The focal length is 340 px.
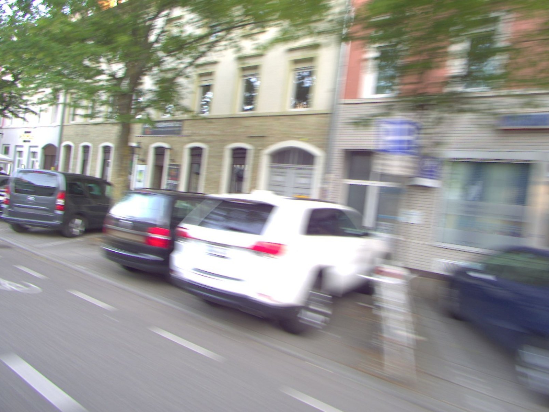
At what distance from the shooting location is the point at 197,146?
15.1 metres

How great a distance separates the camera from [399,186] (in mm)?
5032

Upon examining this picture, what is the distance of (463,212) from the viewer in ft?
29.1

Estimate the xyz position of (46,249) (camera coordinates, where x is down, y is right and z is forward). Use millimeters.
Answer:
(999, -5339, 8315)

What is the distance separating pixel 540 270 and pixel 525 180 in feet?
17.8

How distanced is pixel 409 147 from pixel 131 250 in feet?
15.3

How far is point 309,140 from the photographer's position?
11.8m

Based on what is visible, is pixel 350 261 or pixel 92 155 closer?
pixel 350 261

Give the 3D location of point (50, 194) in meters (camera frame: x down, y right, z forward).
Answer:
(-0.28, -5.96, 9.47)

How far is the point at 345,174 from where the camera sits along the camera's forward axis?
37.4 feet

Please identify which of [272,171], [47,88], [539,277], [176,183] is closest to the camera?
[539,277]

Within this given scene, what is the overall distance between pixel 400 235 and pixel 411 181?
90cm

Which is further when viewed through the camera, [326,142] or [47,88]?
[326,142]

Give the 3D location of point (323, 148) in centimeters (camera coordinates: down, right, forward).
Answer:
(-187, 168, 1143)

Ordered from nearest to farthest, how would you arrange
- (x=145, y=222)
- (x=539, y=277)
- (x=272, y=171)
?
(x=539, y=277) → (x=145, y=222) → (x=272, y=171)

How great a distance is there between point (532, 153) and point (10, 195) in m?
13.5

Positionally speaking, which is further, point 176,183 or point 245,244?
point 176,183

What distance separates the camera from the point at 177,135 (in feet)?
51.9

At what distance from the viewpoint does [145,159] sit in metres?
17.1

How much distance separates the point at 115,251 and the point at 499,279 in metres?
5.91

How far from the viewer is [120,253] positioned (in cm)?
595

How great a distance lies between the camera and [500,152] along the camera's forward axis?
8417 mm

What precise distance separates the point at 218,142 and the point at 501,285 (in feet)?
39.4
